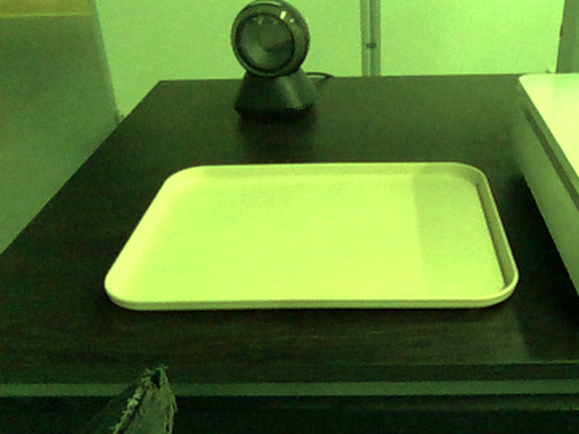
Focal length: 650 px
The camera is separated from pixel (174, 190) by 24.9 in.
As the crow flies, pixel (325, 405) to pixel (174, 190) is 11.3 in.
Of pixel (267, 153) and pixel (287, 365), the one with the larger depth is pixel (267, 153).
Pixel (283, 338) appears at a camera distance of 17.3 in.
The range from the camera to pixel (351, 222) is 22.0 in.
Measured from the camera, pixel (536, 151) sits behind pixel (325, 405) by 4.0 in.
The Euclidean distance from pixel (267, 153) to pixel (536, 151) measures 11.5 in.
